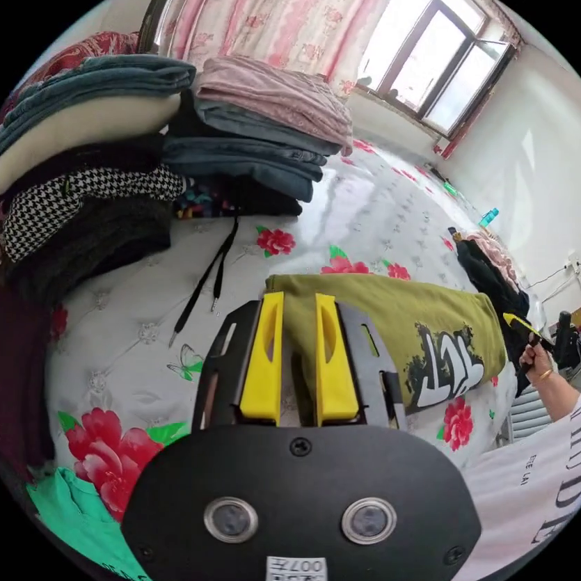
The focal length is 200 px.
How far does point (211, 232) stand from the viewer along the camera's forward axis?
41.2cm

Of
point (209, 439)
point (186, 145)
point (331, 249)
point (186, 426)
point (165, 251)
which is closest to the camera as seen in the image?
point (209, 439)

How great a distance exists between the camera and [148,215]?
298 millimetres

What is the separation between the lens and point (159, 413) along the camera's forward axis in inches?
8.48

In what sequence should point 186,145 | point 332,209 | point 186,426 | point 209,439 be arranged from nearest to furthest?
point 209,439 < point 186,426 < point 186,145 < point 332,209

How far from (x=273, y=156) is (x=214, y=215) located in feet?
0.626

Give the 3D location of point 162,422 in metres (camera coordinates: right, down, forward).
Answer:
(-0.191, 0.188, 0.210)

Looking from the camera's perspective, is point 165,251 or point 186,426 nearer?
point 186,426

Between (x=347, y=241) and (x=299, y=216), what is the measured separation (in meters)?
0.150

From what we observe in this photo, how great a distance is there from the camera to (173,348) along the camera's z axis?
0.272 metres

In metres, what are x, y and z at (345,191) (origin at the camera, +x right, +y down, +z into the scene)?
(0.204, -0.379, 0.673)

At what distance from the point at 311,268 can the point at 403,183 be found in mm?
1068

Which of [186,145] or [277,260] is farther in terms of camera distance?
[277,260]

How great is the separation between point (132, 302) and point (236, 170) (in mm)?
318

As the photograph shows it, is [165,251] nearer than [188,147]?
No

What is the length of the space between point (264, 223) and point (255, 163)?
0.154 meters

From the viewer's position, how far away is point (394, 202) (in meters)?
0.759

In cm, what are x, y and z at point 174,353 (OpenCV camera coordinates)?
(-18.3, 9.8, 26.9)

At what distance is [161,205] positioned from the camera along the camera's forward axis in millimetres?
311

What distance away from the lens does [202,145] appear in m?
0.276

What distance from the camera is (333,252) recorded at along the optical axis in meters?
0.471

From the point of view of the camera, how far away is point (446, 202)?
1.193 meters

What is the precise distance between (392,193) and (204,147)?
0.886 metres
